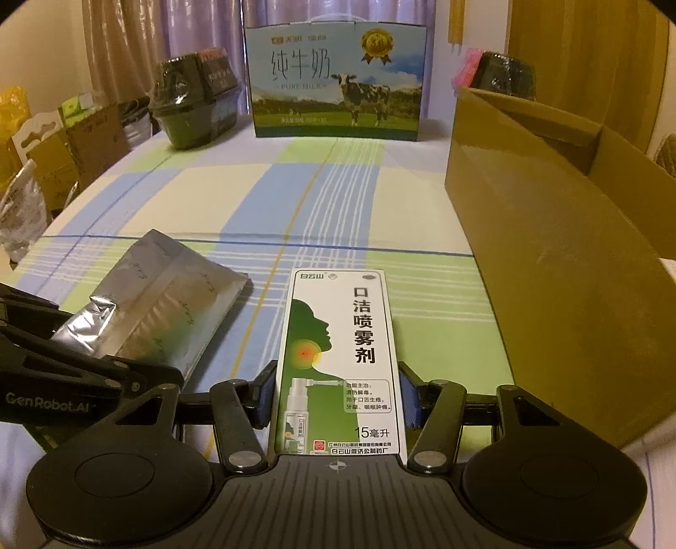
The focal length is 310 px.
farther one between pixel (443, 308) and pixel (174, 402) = pixel (443, 308)
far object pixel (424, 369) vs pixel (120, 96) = pixel (120, 96)
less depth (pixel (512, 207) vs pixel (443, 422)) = pixel (443, 422)
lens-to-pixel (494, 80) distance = 13.2 inches
